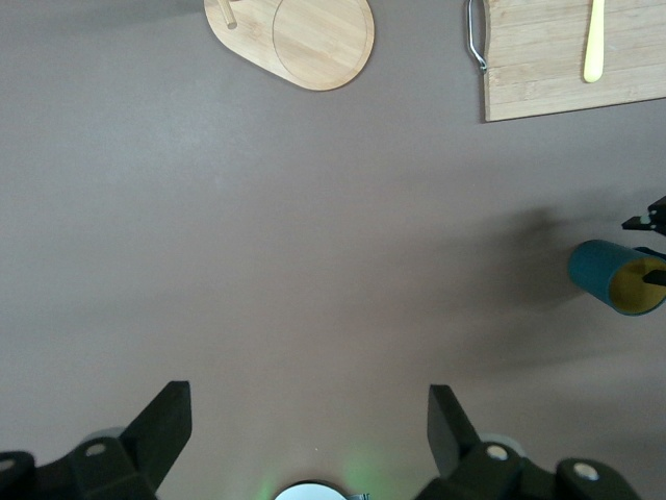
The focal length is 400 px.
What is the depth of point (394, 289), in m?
0.60
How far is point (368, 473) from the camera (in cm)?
68.8
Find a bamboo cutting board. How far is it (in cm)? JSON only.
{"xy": [310, 42], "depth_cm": 50.8}
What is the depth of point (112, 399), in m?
0.65
